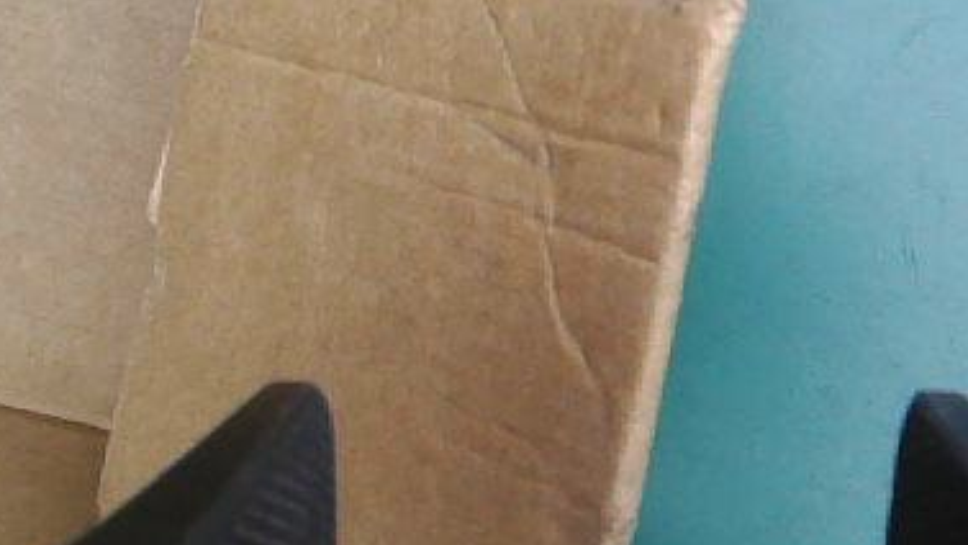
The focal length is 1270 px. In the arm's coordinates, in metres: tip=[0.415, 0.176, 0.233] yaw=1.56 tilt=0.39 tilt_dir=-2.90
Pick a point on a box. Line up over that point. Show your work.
Box: pixel (124, 176)
Where the gripper would land: (633, 416)
Gap right in the picture ≈ -0.118 m
Gap up in the picture ≈ 0.025 m
Picture right, in the arm's axes = (cos(yaw), sin(yaw)) = (cos(1.56), sin(1.56)) = (0.011, 1.000)
Picture up, in the arm's axes = (-sin(yaw), cos(yaw)) = (-1.000, 0.011)
Move = gap right * picture right + gap up * picture up = -0.118 * (0.011, 1.000) + 0.025 * (-1.000, 0.011) = (-0.026, -0.118) m
Target = tip + move = (0.415, 0.176) + (-0.026, -0.118) = (0.389, 0.058) m
Length of the move = sqrt((-0.026)^2 + (-0.118)^2) = 0.121 m
Lined up before moving (within 0.02 m)? 0.121 >= 0.02, so no
